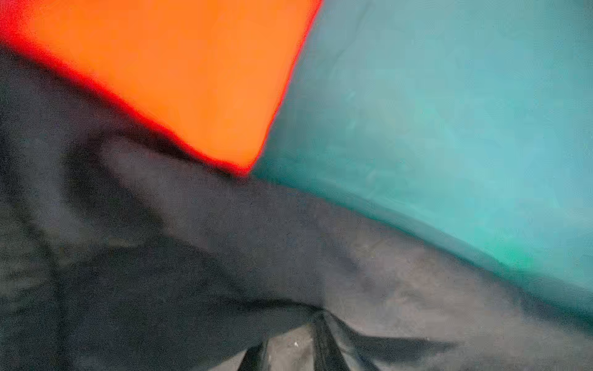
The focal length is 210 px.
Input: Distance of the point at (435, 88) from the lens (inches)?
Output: 3.0 inches
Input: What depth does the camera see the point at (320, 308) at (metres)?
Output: 0.088 metres
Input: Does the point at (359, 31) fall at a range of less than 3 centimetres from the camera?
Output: no
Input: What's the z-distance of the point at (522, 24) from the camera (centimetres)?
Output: 7.3 centimetres
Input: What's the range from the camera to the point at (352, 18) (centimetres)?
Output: 6.5 centimetres
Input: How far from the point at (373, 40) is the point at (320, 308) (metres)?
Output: 0.096 metres
